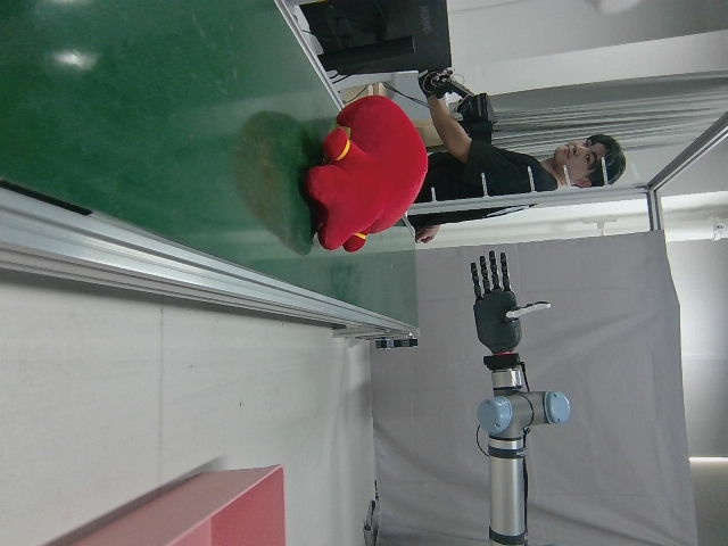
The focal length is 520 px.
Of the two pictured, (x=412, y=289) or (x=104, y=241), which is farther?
(x=412, y=289)

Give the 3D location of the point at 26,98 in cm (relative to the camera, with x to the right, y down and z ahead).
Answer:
(-12.3, -6.3, 18.9)

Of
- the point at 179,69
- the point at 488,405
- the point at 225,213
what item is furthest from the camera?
the point at 488,405

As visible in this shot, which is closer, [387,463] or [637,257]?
[637,257]

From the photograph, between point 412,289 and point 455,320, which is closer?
point 412,289

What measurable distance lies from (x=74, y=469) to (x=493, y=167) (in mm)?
1700

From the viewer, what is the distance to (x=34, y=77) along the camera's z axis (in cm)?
19.3

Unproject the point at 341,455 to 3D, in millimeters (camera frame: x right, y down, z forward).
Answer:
(-61, 464, 1330)

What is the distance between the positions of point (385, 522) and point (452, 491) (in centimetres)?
23.9

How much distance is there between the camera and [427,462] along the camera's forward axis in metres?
1.68

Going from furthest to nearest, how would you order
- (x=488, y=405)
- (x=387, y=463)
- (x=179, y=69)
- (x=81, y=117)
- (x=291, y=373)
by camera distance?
(x=387, y=463), (x=488, y=405), (x=291, y=373), (x=179, y=69), (x=81, y=117)

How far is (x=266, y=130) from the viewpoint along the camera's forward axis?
1.393ft

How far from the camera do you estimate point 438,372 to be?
5.551 ft

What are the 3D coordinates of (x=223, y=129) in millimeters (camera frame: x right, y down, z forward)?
(-94, -95, 347)

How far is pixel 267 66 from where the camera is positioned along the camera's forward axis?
43.7 cm

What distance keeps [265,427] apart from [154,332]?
349 millimetres

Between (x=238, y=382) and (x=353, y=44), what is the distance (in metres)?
0.90

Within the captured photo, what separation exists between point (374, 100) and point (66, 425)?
0.42m

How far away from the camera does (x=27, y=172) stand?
0.19m

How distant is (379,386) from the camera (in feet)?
5.69

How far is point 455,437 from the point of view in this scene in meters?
1.66

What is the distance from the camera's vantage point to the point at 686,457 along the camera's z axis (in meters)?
1.50

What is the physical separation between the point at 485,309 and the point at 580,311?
1.376 ft
